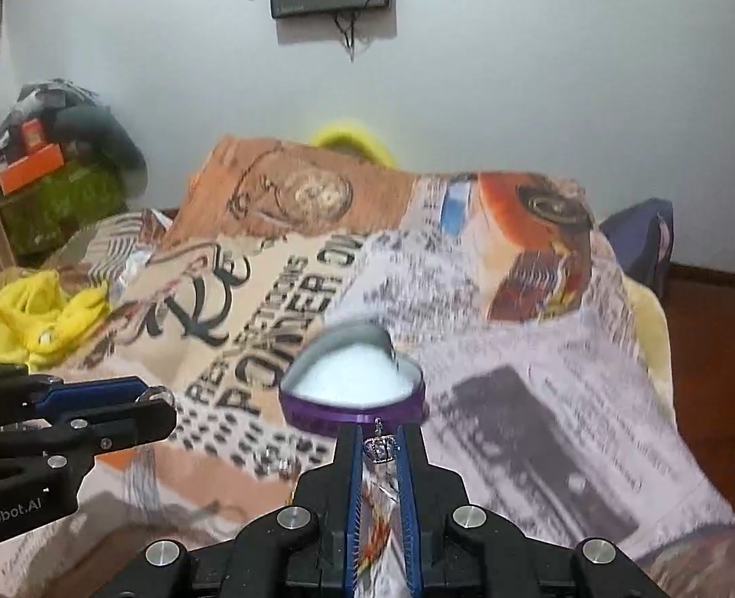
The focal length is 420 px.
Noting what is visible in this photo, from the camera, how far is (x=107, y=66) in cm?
135.3

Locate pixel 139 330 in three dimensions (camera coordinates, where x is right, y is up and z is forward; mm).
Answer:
(-222, -27, 366)

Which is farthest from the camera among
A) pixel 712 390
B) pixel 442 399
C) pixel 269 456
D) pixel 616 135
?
pixel 616 135

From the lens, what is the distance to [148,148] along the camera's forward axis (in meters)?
1.56

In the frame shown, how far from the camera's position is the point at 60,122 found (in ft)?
3.98

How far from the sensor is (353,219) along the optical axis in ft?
2.17

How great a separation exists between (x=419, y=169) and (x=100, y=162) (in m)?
1.32

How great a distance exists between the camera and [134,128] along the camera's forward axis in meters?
1.52

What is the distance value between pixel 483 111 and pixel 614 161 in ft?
1.71

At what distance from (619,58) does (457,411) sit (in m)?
1.46

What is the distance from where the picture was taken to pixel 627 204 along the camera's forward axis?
1372mm

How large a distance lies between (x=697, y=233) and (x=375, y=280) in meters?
1.68

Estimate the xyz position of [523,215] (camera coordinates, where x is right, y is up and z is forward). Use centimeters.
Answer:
(26.7, 14.7, 67.8)

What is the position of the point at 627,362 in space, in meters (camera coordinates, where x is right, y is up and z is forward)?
(0.259, -0.059, 0.358)

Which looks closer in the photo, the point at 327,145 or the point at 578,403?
the point at 578,403

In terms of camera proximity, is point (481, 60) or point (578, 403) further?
point (481, 60)

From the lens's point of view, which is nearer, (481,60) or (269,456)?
(269,456)

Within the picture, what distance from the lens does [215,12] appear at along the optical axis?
1221 mm

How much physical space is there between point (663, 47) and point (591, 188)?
644 mm

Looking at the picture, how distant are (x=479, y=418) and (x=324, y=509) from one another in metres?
0.22

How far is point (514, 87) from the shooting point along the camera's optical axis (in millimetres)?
1242

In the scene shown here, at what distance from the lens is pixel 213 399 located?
12.34 inches

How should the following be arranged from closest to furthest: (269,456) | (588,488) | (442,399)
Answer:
(588,488), (269,456), (442,399)
